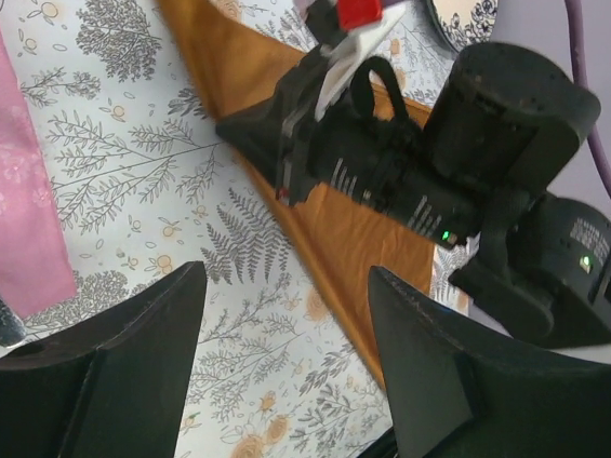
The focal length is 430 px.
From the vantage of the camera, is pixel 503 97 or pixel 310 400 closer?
pixel 503 97

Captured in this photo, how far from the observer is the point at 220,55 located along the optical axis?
33.9 cm

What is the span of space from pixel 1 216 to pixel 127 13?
0.532 ft

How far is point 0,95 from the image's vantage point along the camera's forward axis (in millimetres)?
231

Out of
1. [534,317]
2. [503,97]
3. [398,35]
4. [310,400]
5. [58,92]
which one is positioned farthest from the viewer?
[398,35]

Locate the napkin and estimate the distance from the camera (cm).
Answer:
(352,228), 49.5 cm

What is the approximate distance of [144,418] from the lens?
9.0 centimetres

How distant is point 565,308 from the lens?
0.741 feet

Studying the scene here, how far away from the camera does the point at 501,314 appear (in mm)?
237

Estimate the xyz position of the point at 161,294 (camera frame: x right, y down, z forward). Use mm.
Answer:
(-37, 17, 109)

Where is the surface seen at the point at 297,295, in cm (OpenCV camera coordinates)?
(-0.8, 6.9, 44.4)

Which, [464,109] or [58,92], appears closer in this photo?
[464,109]

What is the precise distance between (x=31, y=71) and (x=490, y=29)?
63.4cm

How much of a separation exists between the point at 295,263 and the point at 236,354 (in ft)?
0.353

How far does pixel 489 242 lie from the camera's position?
0.228 metres

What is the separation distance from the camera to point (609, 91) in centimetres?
59.0

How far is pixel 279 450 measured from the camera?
1.478ft

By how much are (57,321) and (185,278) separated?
21.0cm
